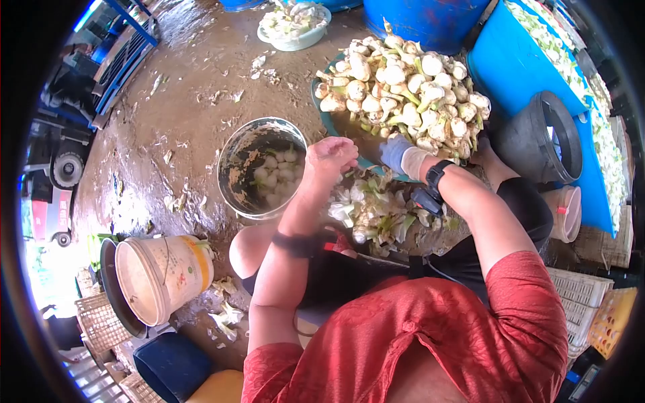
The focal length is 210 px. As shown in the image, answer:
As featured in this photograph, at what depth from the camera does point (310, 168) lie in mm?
297

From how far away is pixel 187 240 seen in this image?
0.604 m

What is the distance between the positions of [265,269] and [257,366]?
5.99 inches

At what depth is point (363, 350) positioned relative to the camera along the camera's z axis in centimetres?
19.3

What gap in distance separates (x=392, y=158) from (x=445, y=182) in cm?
16.9

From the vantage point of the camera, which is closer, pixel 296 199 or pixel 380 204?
pixel 296 199

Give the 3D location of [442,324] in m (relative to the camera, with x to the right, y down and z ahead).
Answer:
(0.128, 0.144, 0.193)

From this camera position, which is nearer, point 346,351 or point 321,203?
point 346,351

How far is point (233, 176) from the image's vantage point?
1.754 ft

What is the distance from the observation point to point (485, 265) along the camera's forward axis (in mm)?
213

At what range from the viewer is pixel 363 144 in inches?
21.73

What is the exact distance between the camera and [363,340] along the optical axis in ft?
0.687

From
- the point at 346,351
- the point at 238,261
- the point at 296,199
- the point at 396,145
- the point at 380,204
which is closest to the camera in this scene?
the point at 346,351

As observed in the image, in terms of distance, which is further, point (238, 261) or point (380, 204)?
point (380, 204)

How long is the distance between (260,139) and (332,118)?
0.735 feet

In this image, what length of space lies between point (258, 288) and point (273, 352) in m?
0.109

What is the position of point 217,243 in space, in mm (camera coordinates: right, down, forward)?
(-466, 155, 700)

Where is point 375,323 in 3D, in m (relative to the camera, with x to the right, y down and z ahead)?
(0.051, 0.154, 0.231)

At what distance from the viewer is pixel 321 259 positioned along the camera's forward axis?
49.5 centimetres

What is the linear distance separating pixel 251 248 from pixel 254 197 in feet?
1.069

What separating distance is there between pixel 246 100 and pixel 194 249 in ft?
2.090

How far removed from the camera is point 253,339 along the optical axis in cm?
23.2

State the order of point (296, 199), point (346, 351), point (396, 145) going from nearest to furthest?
1. point (346, 351)
2. point (296, 199)
3. point (396, 145)
